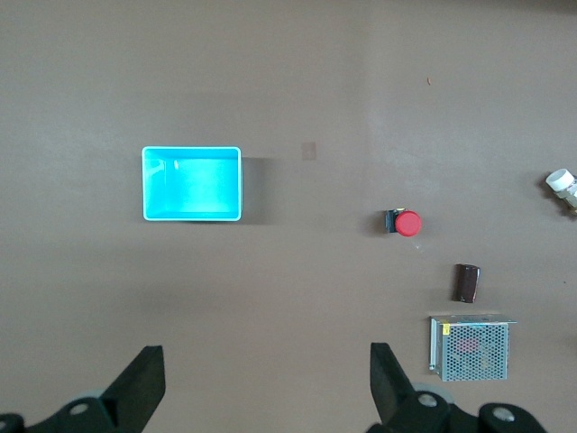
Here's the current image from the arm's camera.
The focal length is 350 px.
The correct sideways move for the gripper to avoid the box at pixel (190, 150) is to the right.
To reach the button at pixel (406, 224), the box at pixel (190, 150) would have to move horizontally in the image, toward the right.
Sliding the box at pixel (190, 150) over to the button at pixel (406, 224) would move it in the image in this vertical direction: down.
